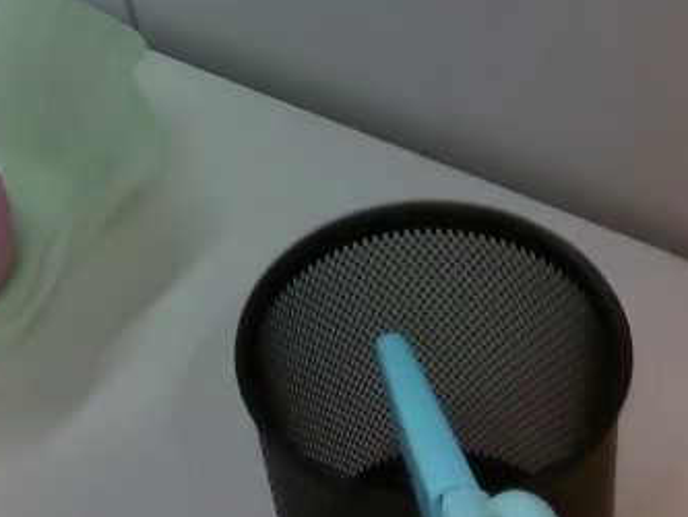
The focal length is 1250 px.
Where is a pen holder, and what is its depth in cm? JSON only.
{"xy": [517, 331], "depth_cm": 30.3}
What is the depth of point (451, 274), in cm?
30.4
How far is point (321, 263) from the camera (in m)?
0.30
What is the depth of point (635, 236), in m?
0.43
